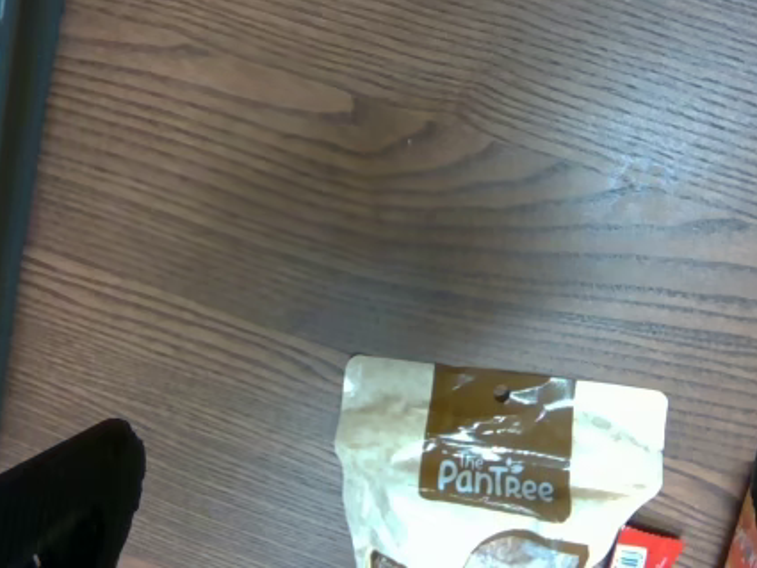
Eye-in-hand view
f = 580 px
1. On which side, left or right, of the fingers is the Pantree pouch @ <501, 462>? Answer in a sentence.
Relative to my fingers, the Pantree pouch @ <501, 462> is on my right.
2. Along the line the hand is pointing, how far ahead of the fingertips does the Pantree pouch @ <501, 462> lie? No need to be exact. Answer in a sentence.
Looking down the gripper's axis, the fingertips are behind the Pantree pouch @ <501, 462> by 129 millimetres.
